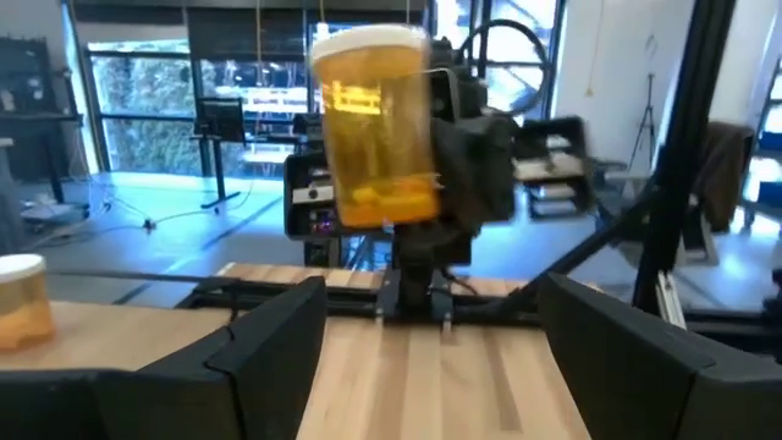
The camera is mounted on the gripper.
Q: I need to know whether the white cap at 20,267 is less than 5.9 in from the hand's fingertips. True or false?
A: False.
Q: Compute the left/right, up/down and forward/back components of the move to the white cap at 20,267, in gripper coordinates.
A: 11.4 in to the left, 2.9 in down, 6.5 in forward.
